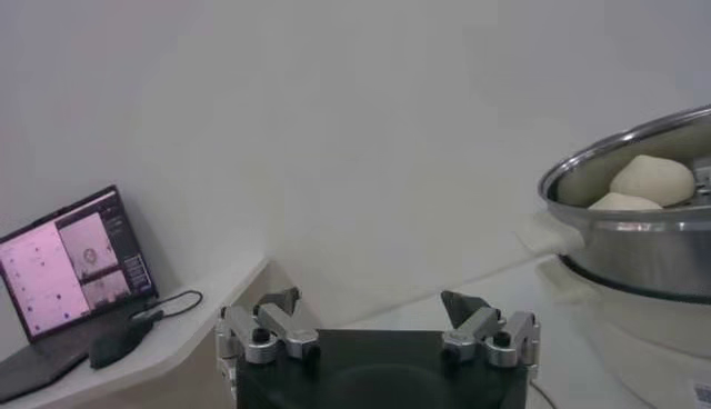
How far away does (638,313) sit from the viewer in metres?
0.306

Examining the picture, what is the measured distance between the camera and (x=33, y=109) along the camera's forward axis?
77.8 centimetres

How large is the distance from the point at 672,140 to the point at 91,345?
2.656 feet

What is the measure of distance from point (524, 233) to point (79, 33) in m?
0.898

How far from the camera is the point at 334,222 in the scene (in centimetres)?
74.0

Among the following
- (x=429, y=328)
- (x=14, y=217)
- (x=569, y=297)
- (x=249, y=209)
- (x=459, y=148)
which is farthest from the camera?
(x=14, y=217)

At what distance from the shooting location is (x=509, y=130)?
2.174 ft

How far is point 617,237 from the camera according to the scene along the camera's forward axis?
28.9 cm

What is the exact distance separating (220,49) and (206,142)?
18.3cm

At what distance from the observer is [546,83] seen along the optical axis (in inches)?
25.13

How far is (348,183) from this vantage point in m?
0.720

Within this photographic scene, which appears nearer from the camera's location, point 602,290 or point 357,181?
point 602,290

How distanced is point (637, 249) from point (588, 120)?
0.450 m

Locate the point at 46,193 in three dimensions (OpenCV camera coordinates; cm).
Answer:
(-69.7, -2.7, 81.0)

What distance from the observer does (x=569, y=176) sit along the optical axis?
436mm

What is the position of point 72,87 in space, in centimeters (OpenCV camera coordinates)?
(-59.5, -24.8, 75.6)

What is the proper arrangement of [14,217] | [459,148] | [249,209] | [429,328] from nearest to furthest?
[429,328], [459,148], [249,209], [14,217]

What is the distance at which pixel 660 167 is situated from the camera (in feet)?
1.299

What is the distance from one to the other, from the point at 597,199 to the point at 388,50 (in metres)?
0.422

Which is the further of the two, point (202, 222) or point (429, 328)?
point (202, 222)

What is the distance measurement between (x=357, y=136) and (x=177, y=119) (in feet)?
1.218

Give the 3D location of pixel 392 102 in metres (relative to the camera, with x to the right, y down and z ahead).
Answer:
(0.066, -0.191, 0.679)

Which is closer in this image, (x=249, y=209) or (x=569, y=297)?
(x=569, y=297)
